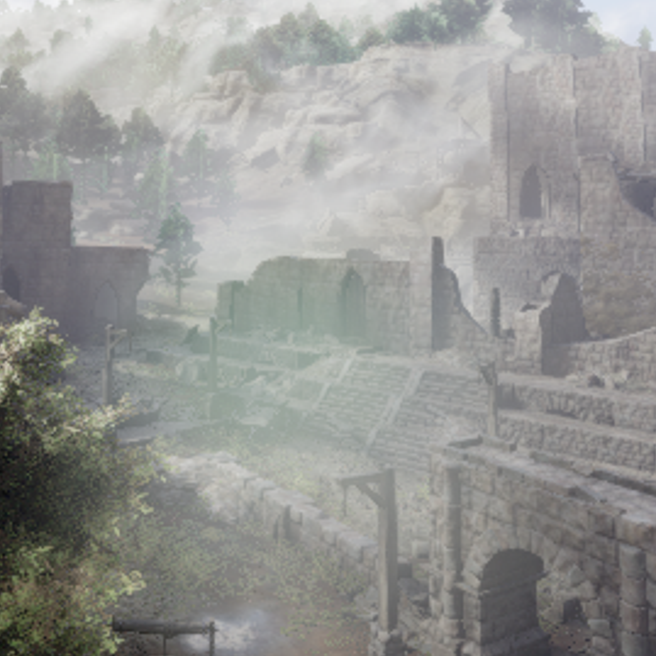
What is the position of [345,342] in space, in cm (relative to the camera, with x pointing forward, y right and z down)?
(4692, 69, 50)

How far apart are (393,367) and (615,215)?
56.0 feet

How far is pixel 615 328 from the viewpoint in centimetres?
4875

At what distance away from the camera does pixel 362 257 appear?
64294mm

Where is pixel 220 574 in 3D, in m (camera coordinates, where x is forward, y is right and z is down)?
(24.63, -3.34, 6.87)

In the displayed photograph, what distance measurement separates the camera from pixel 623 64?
5524 cm

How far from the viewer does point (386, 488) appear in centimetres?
1987

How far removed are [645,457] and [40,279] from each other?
36710 mm

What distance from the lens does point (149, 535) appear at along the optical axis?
81.7 ft

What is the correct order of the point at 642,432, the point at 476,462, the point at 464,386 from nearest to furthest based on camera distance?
the point at 476,462 < the point at 642,432 < the point at 464,386

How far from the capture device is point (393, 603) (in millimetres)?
20287

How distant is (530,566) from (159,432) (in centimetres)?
1741

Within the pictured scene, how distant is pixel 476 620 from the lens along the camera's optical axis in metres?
21.3

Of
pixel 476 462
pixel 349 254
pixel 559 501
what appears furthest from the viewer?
pixel 349 254

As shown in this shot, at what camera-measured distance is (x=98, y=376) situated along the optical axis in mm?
44076

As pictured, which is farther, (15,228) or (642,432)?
(15,228)

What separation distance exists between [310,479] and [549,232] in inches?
1304

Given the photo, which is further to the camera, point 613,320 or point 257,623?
point 613,320

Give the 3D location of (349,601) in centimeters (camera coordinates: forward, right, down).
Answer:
(2420, 32, 717)

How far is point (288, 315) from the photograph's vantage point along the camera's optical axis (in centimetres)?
4887

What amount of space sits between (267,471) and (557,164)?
36607mm

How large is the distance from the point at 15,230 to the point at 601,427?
120 feet

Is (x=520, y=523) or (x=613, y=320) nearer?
(x=520, y=523)
